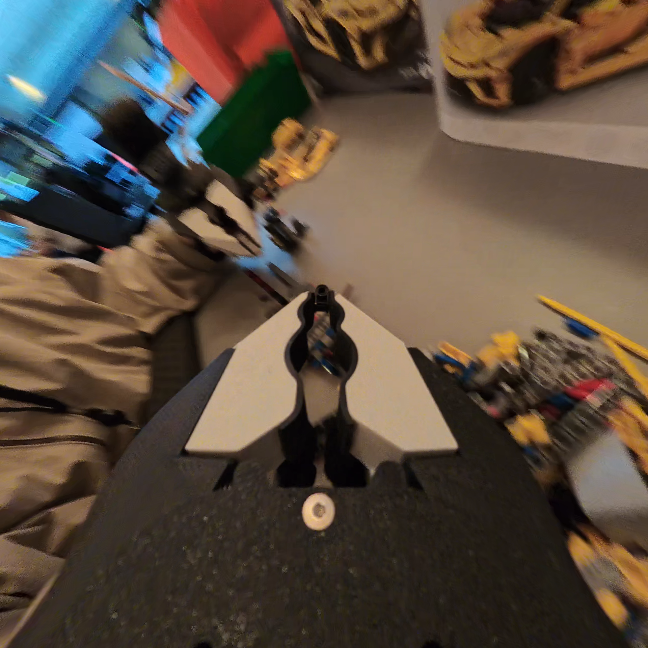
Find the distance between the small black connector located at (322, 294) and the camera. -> around 14.3 cm
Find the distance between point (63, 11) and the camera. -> around 388.4 cm
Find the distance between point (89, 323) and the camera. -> around 43.4 cm
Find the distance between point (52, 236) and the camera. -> around 257.9 cm
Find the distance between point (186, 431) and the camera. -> around 6.8 cm
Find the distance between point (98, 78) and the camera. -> around 431.9 cm
